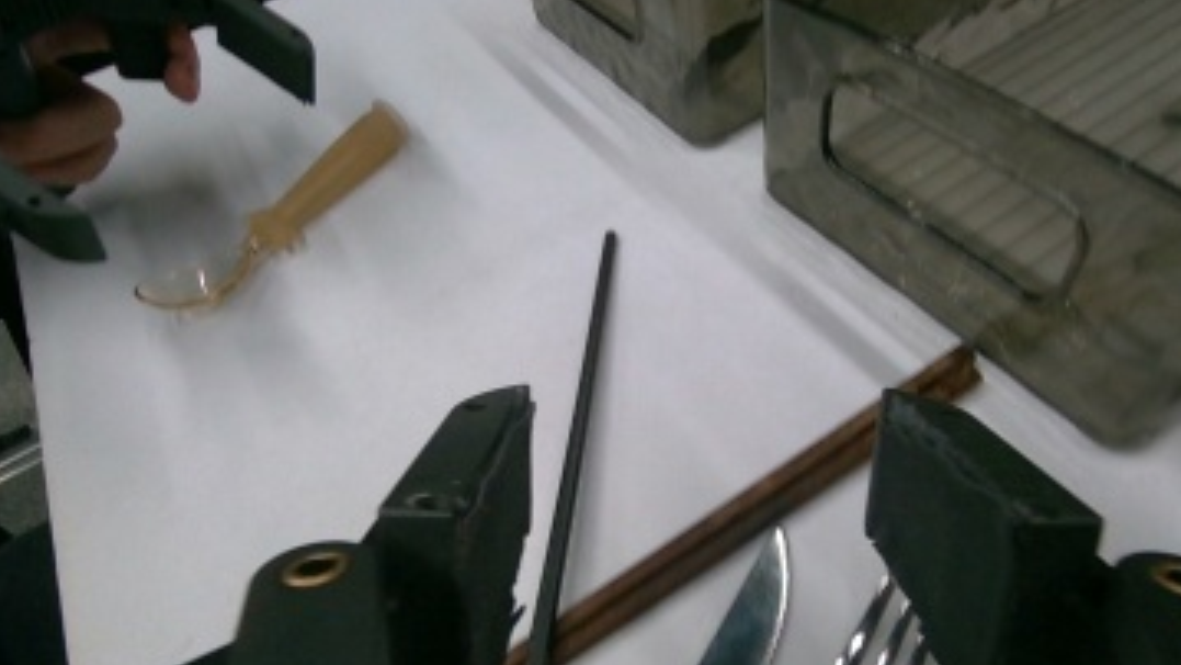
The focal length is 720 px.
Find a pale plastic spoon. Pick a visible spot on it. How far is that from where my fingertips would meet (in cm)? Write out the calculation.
Where the fingertips would meet: pixel (687, 427), depth ≈ 11.2 cm
Pale plastic spoon: pixel (192, 288), depth ≈ 27.4 cm
Ahead = object depth − fingertip depth = 27.4 − 11.2 = 16.2 cm
Right of the fingertips ≈ -17.8 cm
Down from the fingertips ≈ -4.4 cm
Distance = √(ahead² + right² + down²) = √(16.2² + (-17.8)² + (-4.4)²) = 24.5 cm
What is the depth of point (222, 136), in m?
0.351
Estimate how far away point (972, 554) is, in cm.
8.0
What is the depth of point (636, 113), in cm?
30.8
